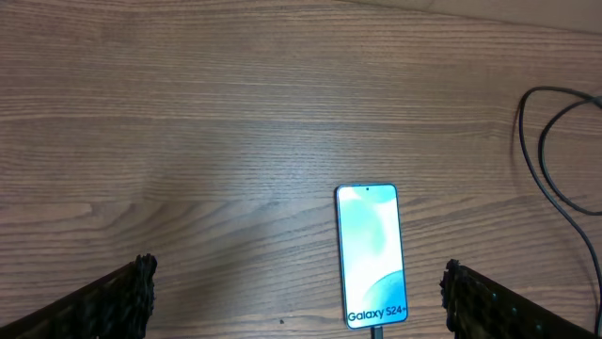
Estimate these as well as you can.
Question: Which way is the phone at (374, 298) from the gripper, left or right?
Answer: right

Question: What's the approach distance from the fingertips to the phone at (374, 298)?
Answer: approximately 6.8 in

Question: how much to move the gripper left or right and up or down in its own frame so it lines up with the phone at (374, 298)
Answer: right: 3.2 in and down: 8.1 in

